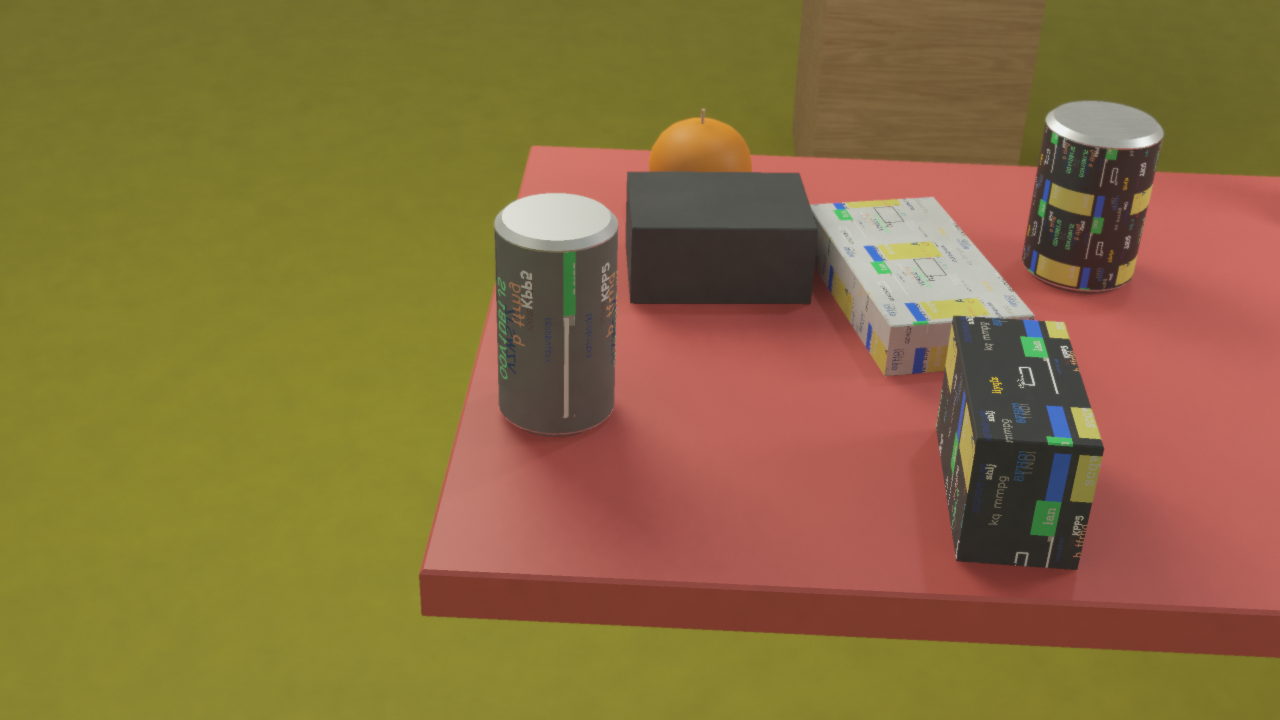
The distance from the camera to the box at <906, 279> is 950 millimetres.
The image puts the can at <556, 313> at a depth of 807 millimetres.
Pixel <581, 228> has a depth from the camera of 802 millimetres.
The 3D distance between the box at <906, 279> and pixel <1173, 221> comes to 283 millimetres.
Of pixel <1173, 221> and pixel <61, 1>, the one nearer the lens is pixel <1173, 221>.
